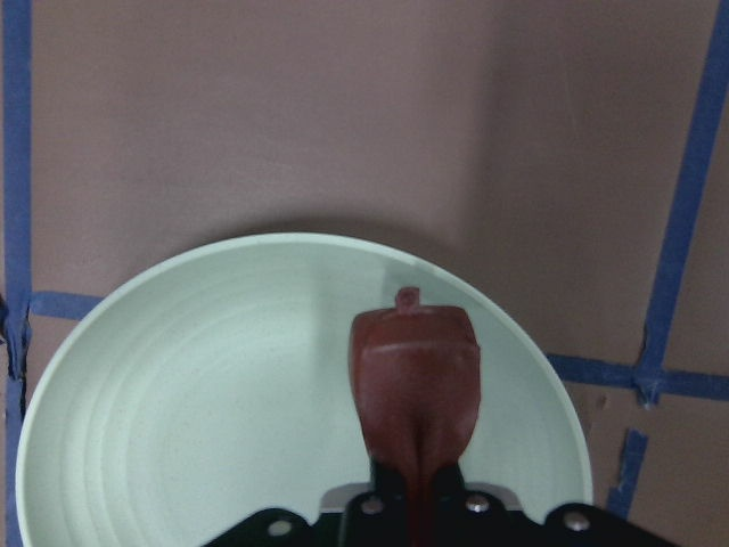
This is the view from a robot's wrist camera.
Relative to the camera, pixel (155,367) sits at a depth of 8 inches.
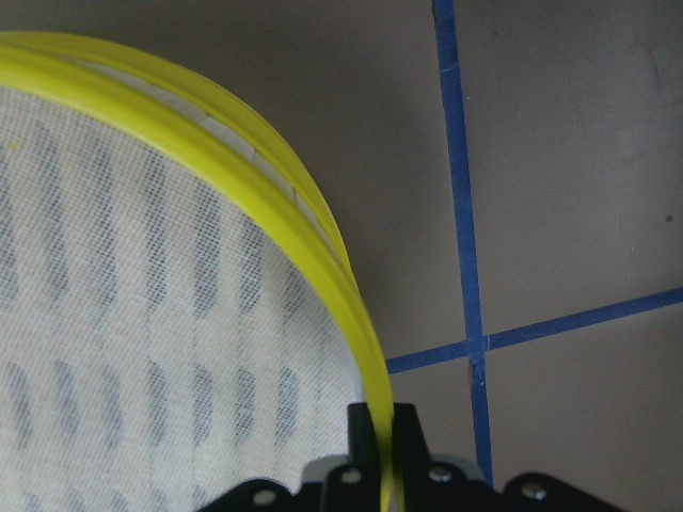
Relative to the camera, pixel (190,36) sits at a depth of 8 inches.
